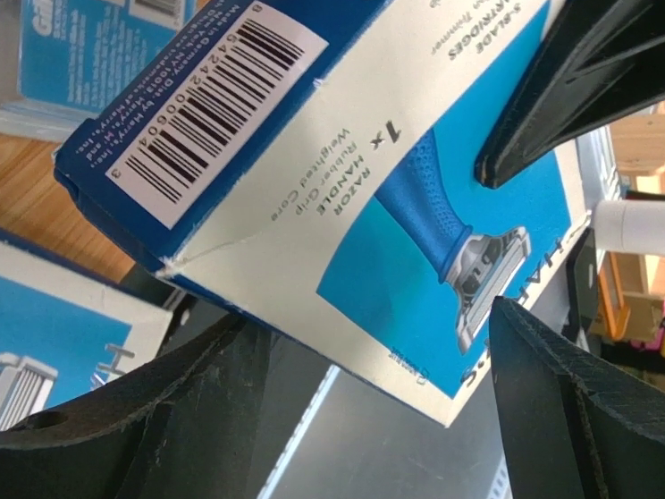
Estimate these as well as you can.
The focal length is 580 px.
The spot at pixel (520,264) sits 19.8 cm from the camera.
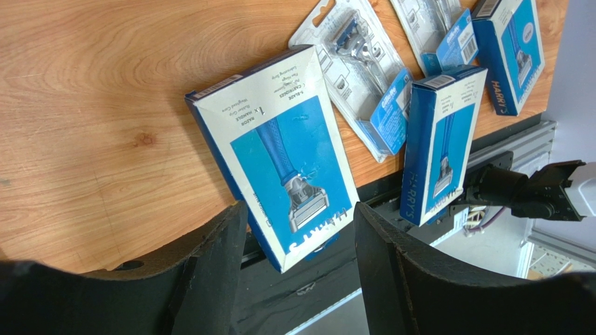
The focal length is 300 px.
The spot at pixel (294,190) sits 28.8 cm from the camera.
